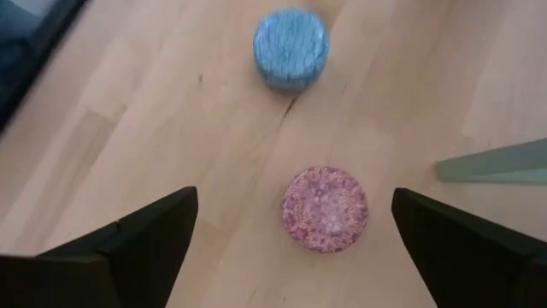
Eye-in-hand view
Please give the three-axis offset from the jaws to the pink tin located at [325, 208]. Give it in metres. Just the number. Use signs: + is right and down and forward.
(0.027, 0.050, 0.076)
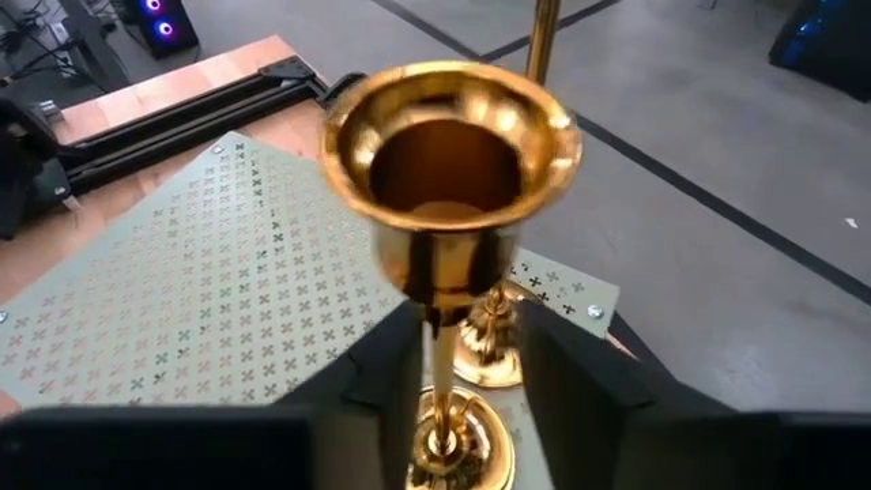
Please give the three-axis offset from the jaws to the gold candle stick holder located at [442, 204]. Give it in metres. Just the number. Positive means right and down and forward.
(-0.009, -0.032, -0.008)
